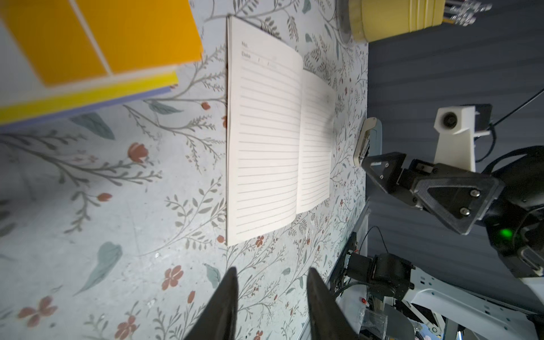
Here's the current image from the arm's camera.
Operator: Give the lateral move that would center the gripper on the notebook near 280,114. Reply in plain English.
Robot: The lateral offset of the notebook near 280,114 from the gripper fingertips is 1.1 centimeters to the right.
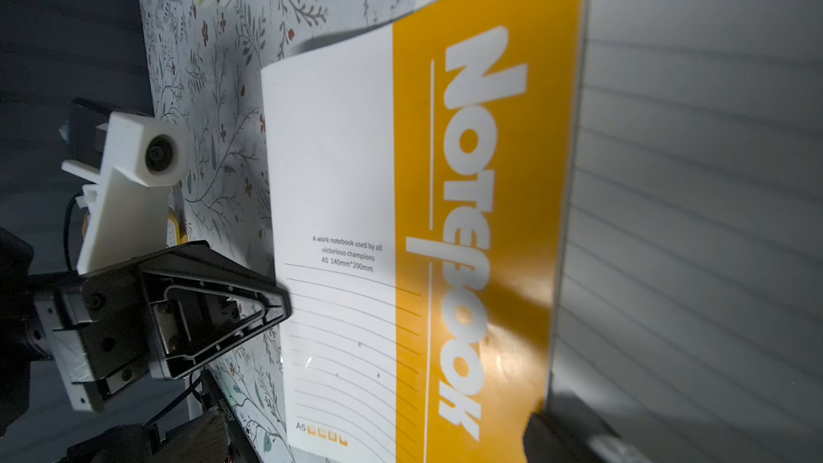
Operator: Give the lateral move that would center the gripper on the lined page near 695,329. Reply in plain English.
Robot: The lateral offset of the lined page near 695,329 from the gripper fingertips is 6.9 centimeters to the right.
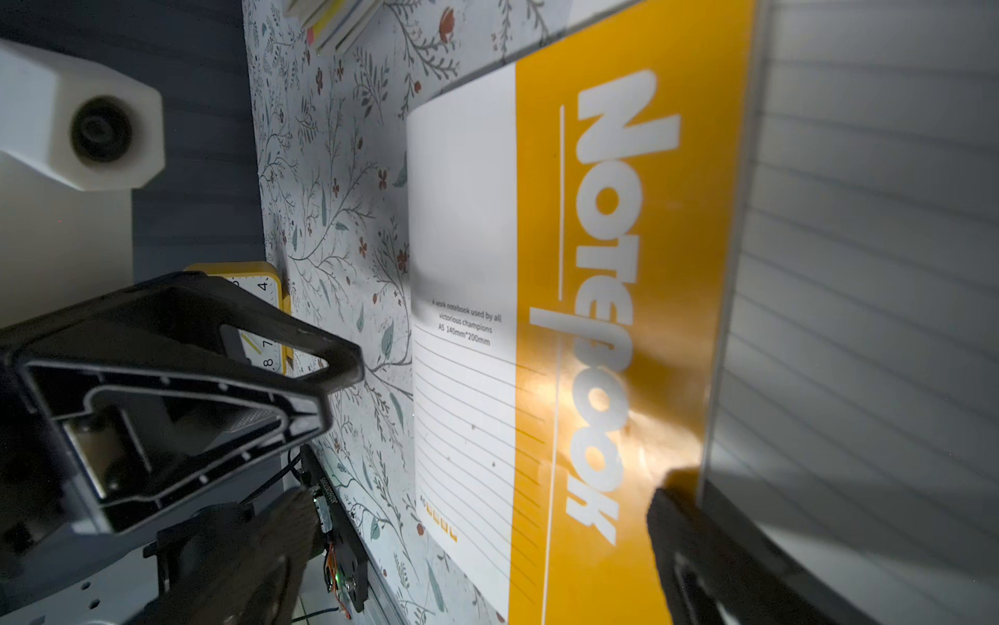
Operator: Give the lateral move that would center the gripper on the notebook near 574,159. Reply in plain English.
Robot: The lateral offset of the notebook near 574,159 from the gripper fingertips is 2.7 centimeters to the right.
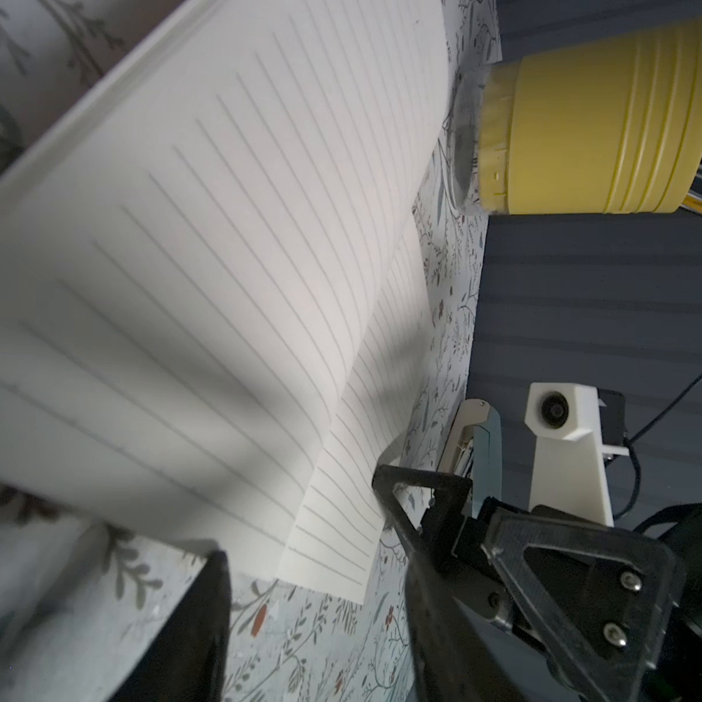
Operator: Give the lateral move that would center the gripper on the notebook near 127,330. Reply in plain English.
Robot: The lateral offset of the notebook near 127,330 from the gripper fingertips is 3.9 centimeters to the left.
